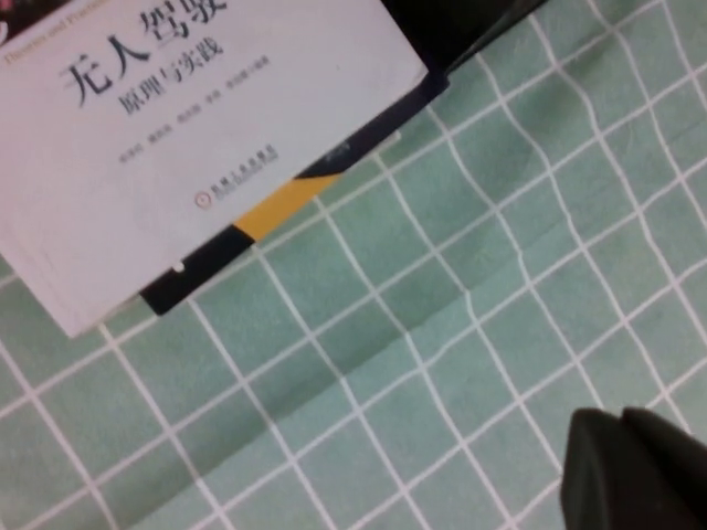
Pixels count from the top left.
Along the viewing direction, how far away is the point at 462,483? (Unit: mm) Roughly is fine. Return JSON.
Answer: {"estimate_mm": 350}
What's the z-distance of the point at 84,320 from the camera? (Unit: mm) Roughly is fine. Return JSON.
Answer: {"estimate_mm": 265}
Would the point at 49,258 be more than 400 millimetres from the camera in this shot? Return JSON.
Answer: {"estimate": false}
